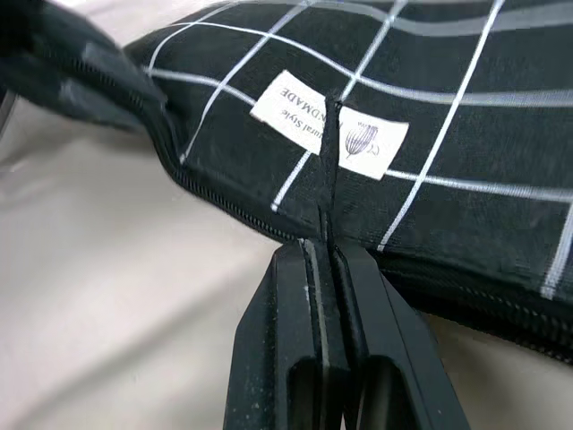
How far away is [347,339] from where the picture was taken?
6.1 cm

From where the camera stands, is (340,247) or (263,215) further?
(263,215)

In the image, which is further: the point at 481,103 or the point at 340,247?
the point at 481,103

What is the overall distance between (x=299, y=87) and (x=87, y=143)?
101mm

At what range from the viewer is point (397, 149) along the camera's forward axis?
0.377 ft

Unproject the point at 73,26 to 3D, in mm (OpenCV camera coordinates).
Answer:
(-76, -69, 128)

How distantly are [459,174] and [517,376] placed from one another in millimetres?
55

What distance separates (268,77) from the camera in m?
0.144

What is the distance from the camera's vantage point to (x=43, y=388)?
0.106 metres

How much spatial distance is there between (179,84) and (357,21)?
82 millimetres

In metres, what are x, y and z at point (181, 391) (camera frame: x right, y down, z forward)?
(-0.028, 0.049, 0.098)

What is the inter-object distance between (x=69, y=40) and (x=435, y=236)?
0.463 ft

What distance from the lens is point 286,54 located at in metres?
0.149

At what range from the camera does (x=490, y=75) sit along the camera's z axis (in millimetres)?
120

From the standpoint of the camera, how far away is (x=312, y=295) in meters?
0.067

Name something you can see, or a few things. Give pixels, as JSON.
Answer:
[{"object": "black pull cord", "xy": [328, 166]}]

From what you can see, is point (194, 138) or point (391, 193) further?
point (194, 138)

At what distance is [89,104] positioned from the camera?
13.7 cm
